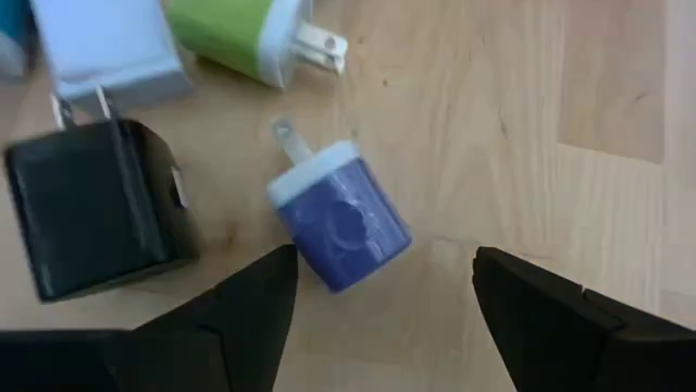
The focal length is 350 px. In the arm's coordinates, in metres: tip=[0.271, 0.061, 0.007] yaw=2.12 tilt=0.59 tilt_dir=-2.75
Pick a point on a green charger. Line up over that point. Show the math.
Green charger: at (245, 36)
Spot straight below the gripper: (383, 258)
Gap right in the picture ≈ -0.044 m
Gap up in the picture ≈ 0.061 m
Picture right, in the arm's axes = (cos(yaw), sin(yaw)) = (cos(2.12), sin(2.12)) = (-0.522, 0.853)
Picture up, in the arm's axes = (-sin(yaw), cos(yaw)) = (-0.853, -0.522)
Move = gap right · picture right + gap up · picture up = -0.044 · (-0.522, 0.853) + 0.061 · (-0.853, -0.522) = (-0.029, -0.069) m
New position = tip + move = (0.271, 0.061) + (-0.029, -0.069) = (0.242, -0.008) m
Distance to move = √((-0.029)² + (-0.069)²) = 0.075 m
Lined up already (within 0.02 m)? 0.075 ≥ 0.02, so no
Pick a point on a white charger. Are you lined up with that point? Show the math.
White charger: at (103, 45)
Spot straight below the gripper: (383, 258)
Gap right in the picture ≈ -0.085 m
Gap up in the picture ≈ 0.060 m
Picture right, in the arm's axes = (cos(yaw), sin(yaw)) = (cos(2.12), sin(2.12)) = (-0.522, 0.853)
Picture up, in the arm's axes = (-sin(yaw), cos(yaw)) = (-0.853, -0.522)
Move = gap right · picture right + gap up · picture up = -0.085 · (-0.522, 0.853) + 0.060 · (-0.853, -0.522) = (-0.007, -0.104) m
New position = tip + move = (0.271, 0.061) + (-0.007, -0.104) = (0.264, -0.043) m
Distance to move = √((-0.007)² + (-0.104)²) = 0.104 m
Lined up (within 0.02 m)? 0.104 ≥ 0.02, so no
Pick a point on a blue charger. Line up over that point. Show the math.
Blue charger: at (339, 228)
Spot straight below the gripper: (383, 258)
Gap right in the picture ≈ -0.016 m
Gap up in the picture ≈ 0.007 m
Picture right, in the arm's axes = (cos(yaw), sin(yaw)) = (cos(2.12), sin(2.12)) = (-0.522, 0.853)
Picture up, in the arm's axes = (-sin(yaw), cos(yaw)) = (-0.853, -0.522)
Move = gap right · picture right + gap up · picture up = -0.016 · (-0.522, 0.853) + 0.007 · (-0.853, -0.522) = (0.002, -0.017) m
New position = tip + move = (0.271, 0.061) + (0.002, -0.017) = (0.273, 0.044) m
Distance to move = √(0.002² + (-0.017)²) = 0.017 m
Lined up already (within 0.02 m)? 0.017 < 0.02, so yes
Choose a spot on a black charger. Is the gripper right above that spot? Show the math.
Black charger: at (96, 207)
Spot straight below the gripper: (383, 258)
Gap right in the picture ≈ -0.074 m
Gap up in the picture ≈ 0.010 m
Picture right, in the arm's axes = (cos(yaw), sin(yaw)) = (cos(2.12), sin(2.12)) = (-0.522, 0.853)
Picture up, in the arm's axes = (-sin(yaw), cos(yaw)) = (-0.853, -0.522)
Move = gap right · picture right + gap up · picture up = -0.074 · (-0.522, 0.853) + 0.010 · (-0.853, -0.522) = (0.030, -0.068) m
New position = tip + move = (0.271, 0.061) + (0.030, -0.068) = (0.301, -0.007) m
Distance to move = √(0.030² + (-0.068)²) = 0.074 m
Lined up (within 0.02 m)? 0.074 ≥ 0.02, so no
